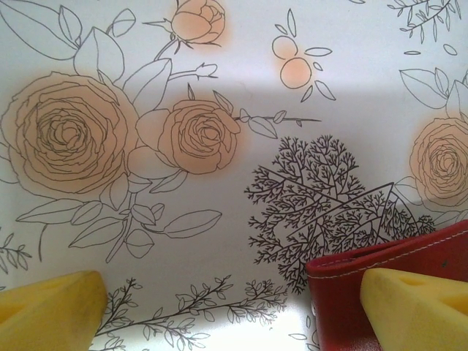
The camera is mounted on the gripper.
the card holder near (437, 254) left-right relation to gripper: right
